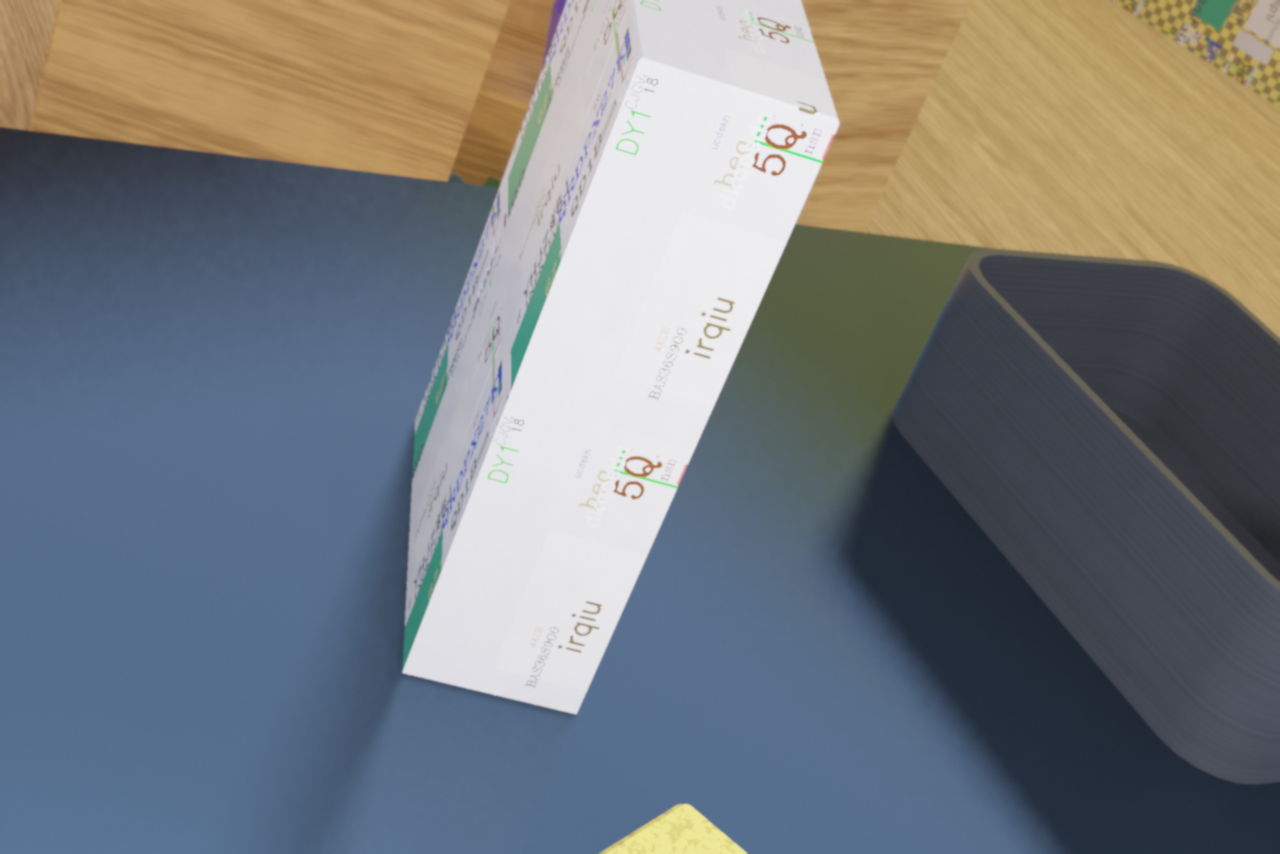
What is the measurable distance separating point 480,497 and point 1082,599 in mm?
295

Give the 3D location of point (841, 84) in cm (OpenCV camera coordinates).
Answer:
(18.4, -31.4, 200.4)

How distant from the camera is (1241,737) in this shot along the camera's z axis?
2.608 feet

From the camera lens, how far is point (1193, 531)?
80.0 cm

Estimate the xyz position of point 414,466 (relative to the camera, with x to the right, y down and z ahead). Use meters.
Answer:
(-0.081, 0.014, 0.783)

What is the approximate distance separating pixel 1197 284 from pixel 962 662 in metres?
0.271

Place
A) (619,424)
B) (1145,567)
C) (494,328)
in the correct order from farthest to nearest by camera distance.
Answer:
(1145,567) > (494,328) > (619,424)

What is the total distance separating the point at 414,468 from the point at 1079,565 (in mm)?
263

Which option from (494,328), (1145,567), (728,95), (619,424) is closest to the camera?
(728,95)

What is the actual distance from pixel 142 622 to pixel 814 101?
0.846ft

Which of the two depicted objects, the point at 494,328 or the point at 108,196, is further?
the point at 108,196

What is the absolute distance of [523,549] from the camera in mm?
666

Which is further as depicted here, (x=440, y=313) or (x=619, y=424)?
(x=440, y=313)

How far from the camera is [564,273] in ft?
2.016

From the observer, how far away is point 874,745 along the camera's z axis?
2.450 feet

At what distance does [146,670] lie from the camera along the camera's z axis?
0.650 m

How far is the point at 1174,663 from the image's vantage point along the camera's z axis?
2.649ft

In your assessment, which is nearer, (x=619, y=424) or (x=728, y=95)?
(x=728, y=95)

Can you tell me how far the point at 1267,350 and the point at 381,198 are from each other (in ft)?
1.292

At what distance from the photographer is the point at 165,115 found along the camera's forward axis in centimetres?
210.3

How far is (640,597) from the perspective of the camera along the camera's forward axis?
30.32 inches

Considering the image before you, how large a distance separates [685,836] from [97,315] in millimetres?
319

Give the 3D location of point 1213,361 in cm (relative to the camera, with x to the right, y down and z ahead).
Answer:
(25.9, -3.0, 98.9)
